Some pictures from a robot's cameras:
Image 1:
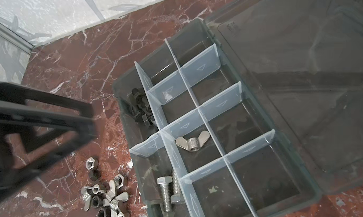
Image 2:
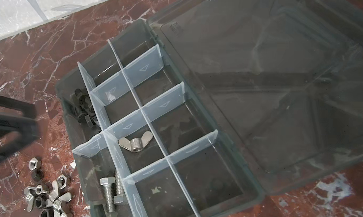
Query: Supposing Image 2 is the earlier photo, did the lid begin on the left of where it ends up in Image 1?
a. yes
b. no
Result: a
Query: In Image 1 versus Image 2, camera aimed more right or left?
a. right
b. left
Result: b
